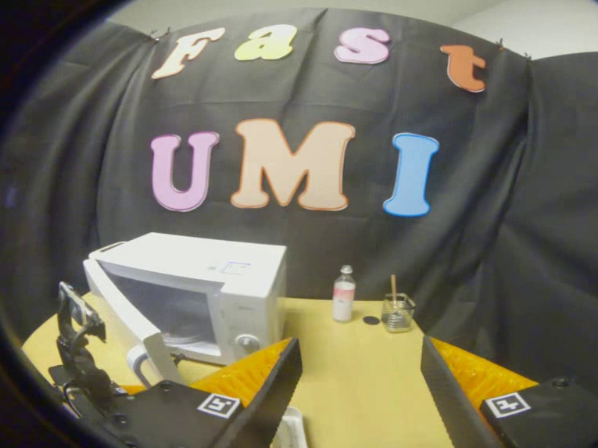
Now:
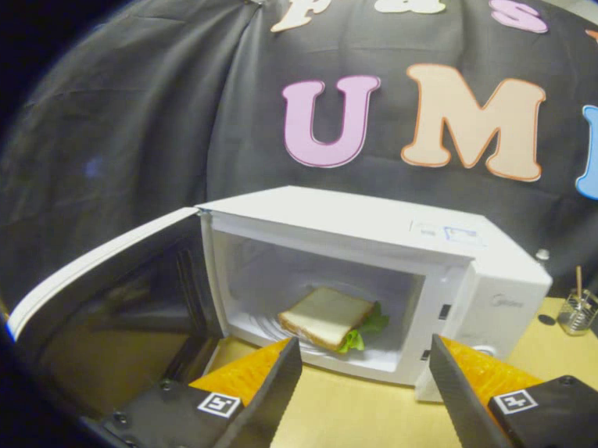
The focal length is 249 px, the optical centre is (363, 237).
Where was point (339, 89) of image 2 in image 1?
[190, 144]
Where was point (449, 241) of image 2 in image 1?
[220, 273]
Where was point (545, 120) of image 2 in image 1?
[352, 155]
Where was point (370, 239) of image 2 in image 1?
[175, 275]
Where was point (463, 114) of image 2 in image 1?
[278, 161]
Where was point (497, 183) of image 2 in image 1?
[313, 214]
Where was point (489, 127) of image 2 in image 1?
[299, 170]
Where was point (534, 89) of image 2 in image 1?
[344, 128]
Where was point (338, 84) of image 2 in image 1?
[189, 140]
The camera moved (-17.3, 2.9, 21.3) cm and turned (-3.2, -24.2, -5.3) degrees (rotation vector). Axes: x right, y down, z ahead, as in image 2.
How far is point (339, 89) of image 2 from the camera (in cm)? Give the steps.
Same point in image 1: (190, 144)
Lens distortion: too large to triangulate
Estimated depth ~ 58.3 cm
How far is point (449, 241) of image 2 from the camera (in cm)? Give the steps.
Same point in image 1: (220, 273)
Lens distortion: too large to triangulate
Estimated depth ~ 26.3 cm
